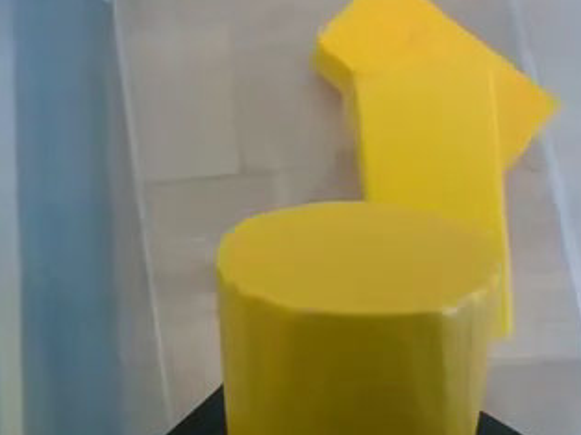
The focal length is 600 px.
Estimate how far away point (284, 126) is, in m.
0.17
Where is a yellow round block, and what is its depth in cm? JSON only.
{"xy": [358, 280], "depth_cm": 6.1}
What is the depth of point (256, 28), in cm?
17.9
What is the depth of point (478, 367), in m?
0.06
